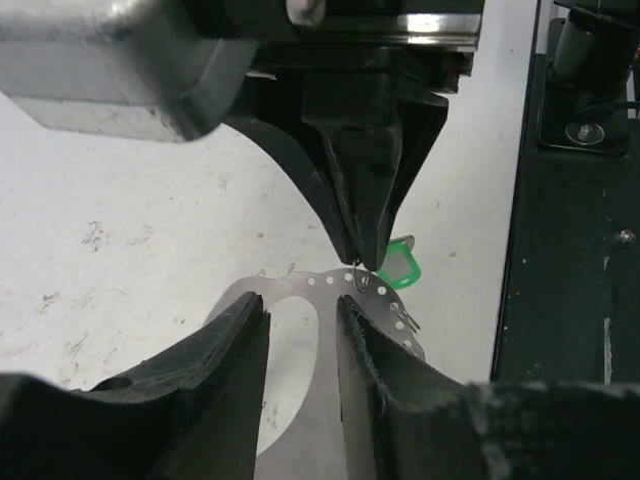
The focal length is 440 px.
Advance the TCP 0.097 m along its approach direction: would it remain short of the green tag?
no
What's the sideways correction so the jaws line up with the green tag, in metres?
right: 0.048
